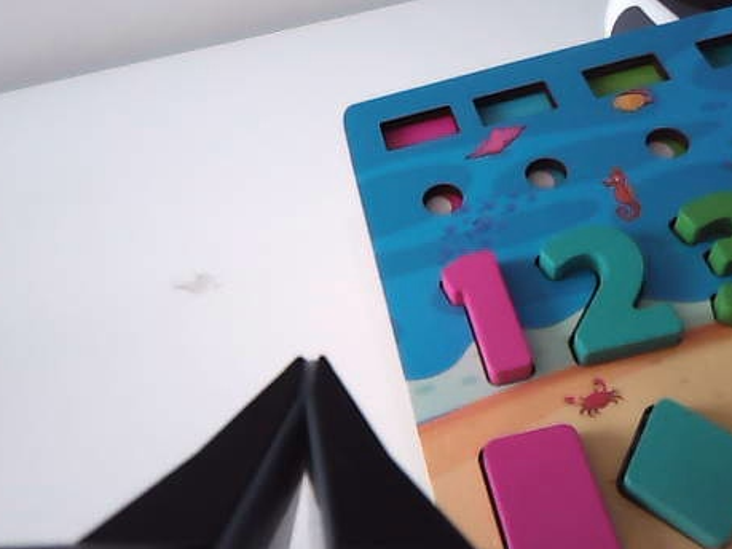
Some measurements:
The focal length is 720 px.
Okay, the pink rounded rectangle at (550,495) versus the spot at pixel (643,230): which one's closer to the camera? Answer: pink rounded rectangle at (550,495)
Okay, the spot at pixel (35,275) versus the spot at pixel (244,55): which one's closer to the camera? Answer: spot at pixel (35,275)
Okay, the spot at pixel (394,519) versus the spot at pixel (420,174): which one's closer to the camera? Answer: spot at pixel (394,519)
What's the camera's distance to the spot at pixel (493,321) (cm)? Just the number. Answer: 19.3
